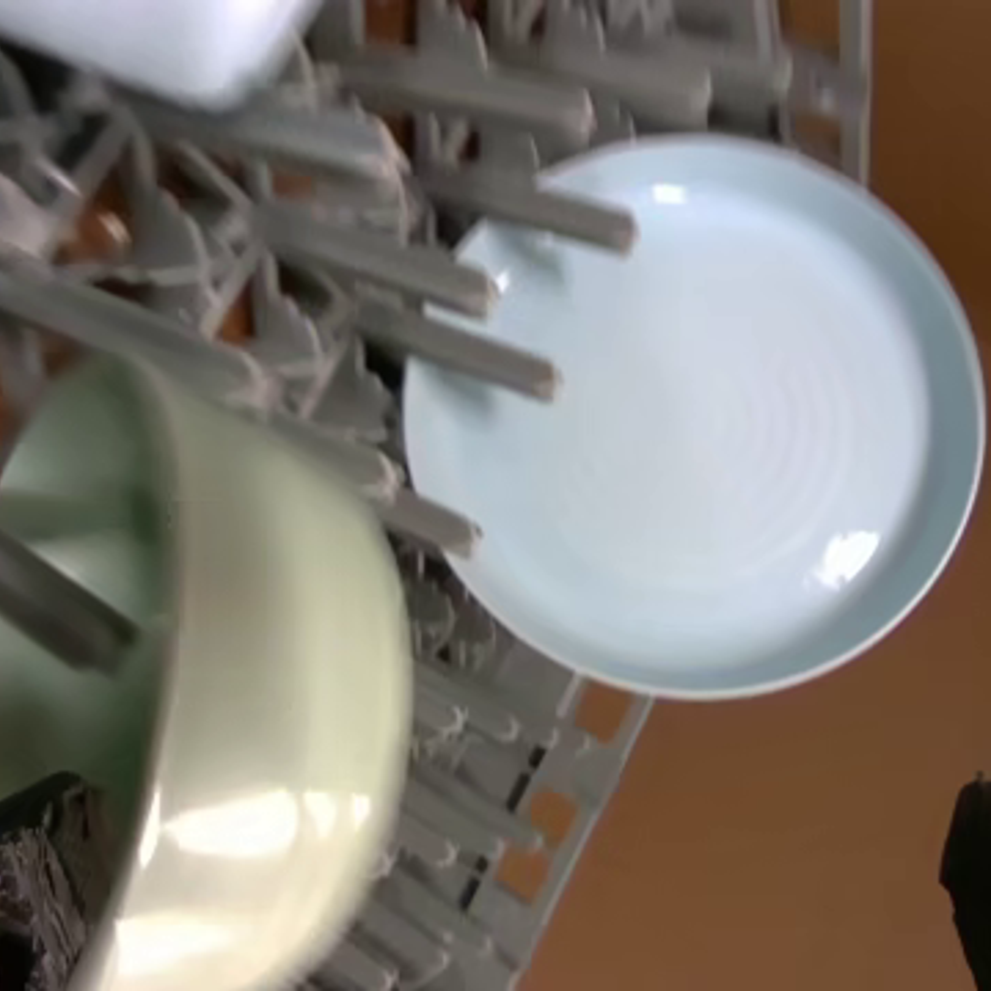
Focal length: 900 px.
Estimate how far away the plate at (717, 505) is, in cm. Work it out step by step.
Real size ≈ 18.8 cm
Edge pixels: (590, 676), (806, 161)
Size in pixels = √((806 - 590)² + (676 - 161)²) = 558 px
Depth = focal length · real size / size in pixels = 900 · 18.8 / 558 = 30.3 cm
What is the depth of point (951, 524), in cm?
28.5
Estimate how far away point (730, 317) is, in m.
0.318
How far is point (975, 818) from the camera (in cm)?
8.9
